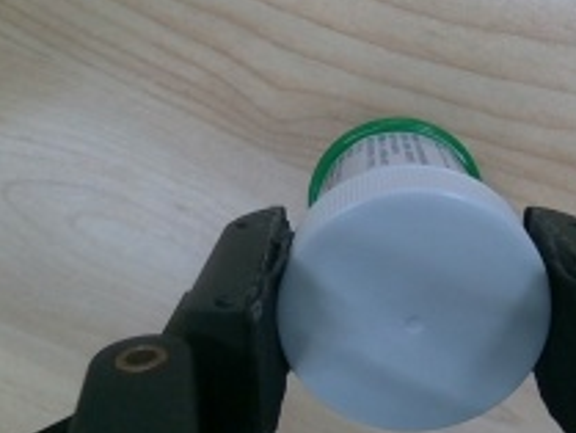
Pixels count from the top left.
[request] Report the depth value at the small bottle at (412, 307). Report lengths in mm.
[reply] It's roughly 83 mm from the lens.
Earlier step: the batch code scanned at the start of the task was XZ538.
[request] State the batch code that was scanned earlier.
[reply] The batch code scanned earlier was XZ538.
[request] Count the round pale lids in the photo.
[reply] One lid
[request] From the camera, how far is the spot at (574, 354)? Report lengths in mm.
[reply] About 76 mm from the camera.
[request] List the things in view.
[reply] Lidded container, gripper jaws, wooden surface
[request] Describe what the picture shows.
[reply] A dark gripper holds a container with a round, pale lid and a green-edged label above a light wood-grain surface.
